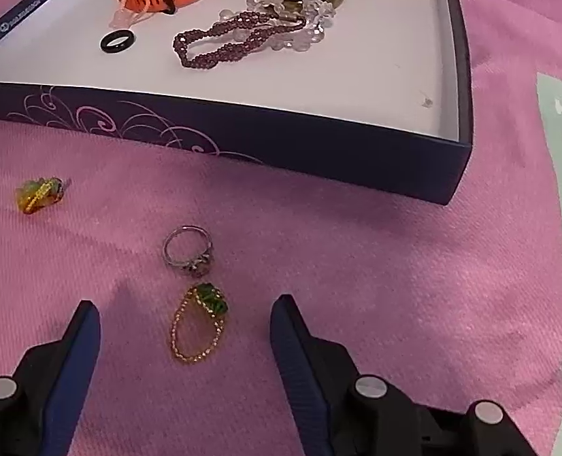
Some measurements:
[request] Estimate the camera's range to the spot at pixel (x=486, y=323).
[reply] 0.125 meters
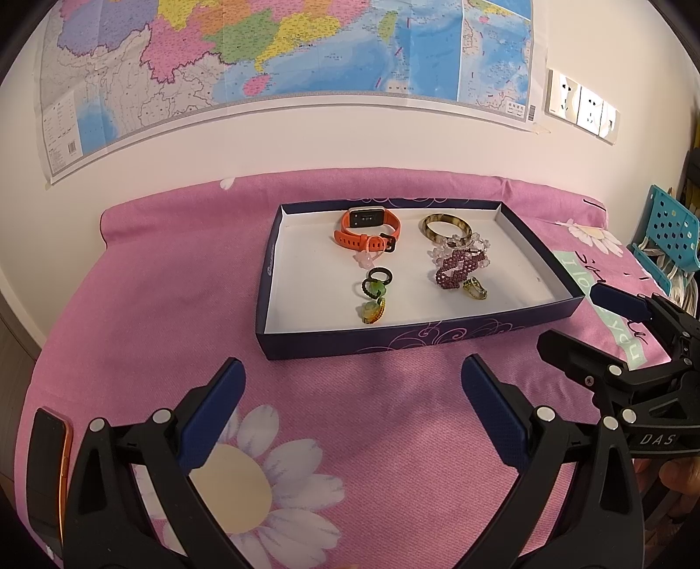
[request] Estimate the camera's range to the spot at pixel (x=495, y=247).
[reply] 0.291 meters
